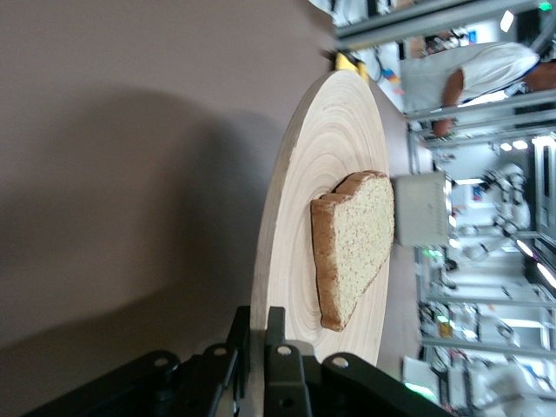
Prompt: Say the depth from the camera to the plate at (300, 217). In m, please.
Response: 0.235 meters

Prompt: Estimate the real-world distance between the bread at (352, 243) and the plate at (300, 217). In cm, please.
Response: 6.8 centimeters

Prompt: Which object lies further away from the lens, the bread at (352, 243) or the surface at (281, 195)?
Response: the bread at (352, 243)

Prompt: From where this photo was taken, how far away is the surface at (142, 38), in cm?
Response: 21.7 centimeters

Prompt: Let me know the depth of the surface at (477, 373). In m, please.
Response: 1.097 meters

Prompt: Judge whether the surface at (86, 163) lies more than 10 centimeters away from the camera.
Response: yes

